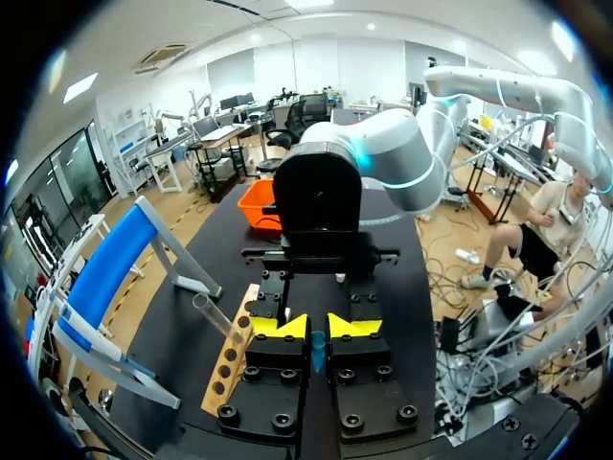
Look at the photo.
Question: For the log: distance between the surface at (457, 244) and the surface at (291, 69)?
A: 505 cm
B: 344 cm
C: 234 cm
D: 160 cm
Answer: A

Question: For the log: distance between the surface at (164, 173) and the surface at (322, 115)?
A: 339 cm
B: 208 cm
Answer: A

Question: For the log: distance between the surface at (146, 229) and the surface at (264, 384)?
A: 34 cm
B: 12 cm
C: 7 cm
D: 20 cm
Answer: A

Question: How far from the camera would you say the surface at (195, 228) is?
A: 187 cm
B: 94 cm
Answer: A

Question: Pick the nearer of the surface at (146, 229) and the surface at (457, 244).
A: the surface at (146, 229)
B: the surface at (457, 244)
Answer: A

Question: Give the depth of the surface at (322, 115) relative to the camera.
A: 539 cm
B: 1069 cm
C: 137 cm
D: 272 cm
Answer: D

Question: depth from camera for the surface at (291, 69)
A: 362 cm
B: 724 cm
Answer: A

Question: Estimate depth: the surface at (164, 173).
A: 698 cm
B: 476 cm
C: 324 cm
Answer: C

